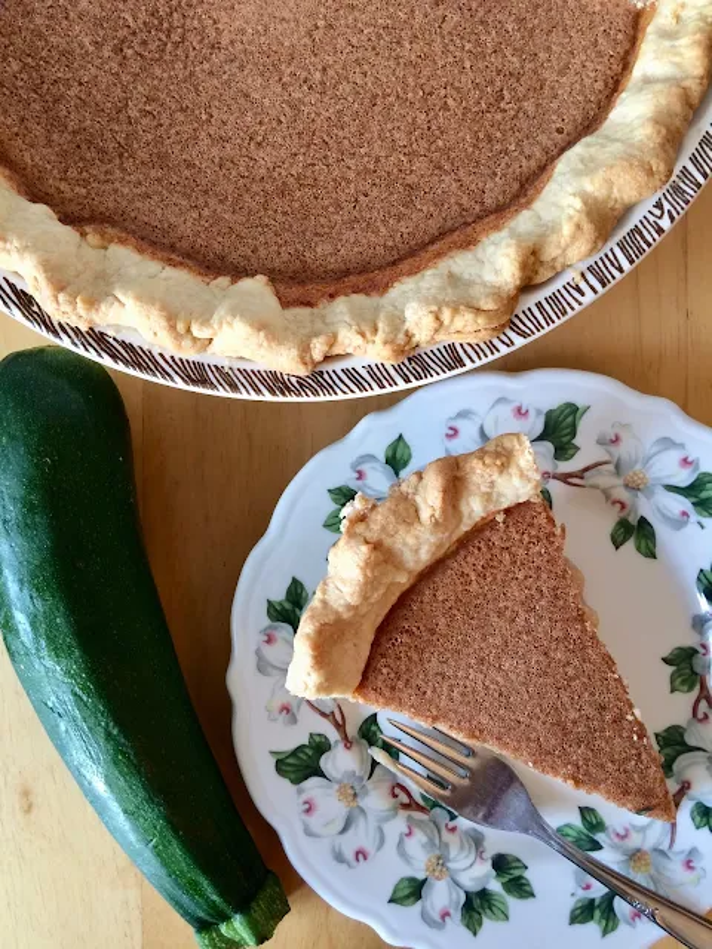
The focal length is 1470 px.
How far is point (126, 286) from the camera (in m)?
0.373
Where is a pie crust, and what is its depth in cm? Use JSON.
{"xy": [399, 556], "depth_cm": 41.8}
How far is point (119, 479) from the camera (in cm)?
43.5
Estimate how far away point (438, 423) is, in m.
0.448
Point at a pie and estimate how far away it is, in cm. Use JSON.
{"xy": [476, 627], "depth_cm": 43.5}
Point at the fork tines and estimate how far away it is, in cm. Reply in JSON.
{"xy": [427, 762], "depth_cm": 44.1}
